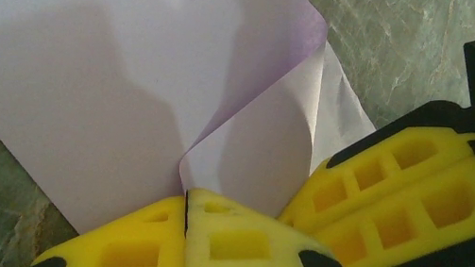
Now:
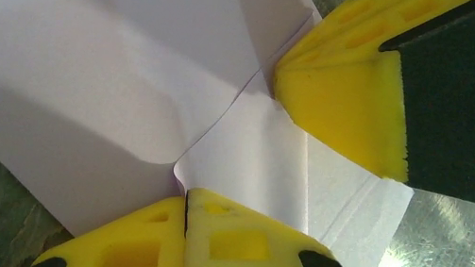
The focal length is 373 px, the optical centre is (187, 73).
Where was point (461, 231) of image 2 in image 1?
hidden
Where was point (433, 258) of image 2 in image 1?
hidden
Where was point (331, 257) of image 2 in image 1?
on the gripper
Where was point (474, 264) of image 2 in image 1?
hidden
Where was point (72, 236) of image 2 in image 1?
on the gripper
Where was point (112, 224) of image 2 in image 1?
on the gripper
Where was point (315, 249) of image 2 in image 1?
on the gripper
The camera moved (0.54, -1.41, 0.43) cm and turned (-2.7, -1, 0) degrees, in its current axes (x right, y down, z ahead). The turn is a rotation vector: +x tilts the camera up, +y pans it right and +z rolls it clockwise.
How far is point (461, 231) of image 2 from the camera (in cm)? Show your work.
Match in image 1: hidden, so can't triangulate
Estimated depth ≈ 17.5 cm
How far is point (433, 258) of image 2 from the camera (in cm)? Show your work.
Match in image 1: hidden, so can't triangulate
Estimated depth ≈ 16.1 cm
